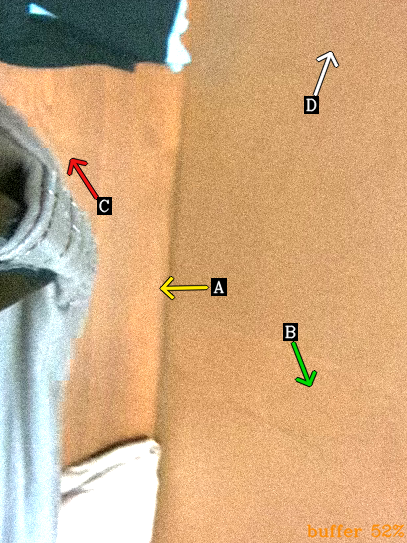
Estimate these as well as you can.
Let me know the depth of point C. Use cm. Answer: 65.5
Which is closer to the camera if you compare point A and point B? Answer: point B
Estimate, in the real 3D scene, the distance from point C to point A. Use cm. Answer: 30.4
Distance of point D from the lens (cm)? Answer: 56.8
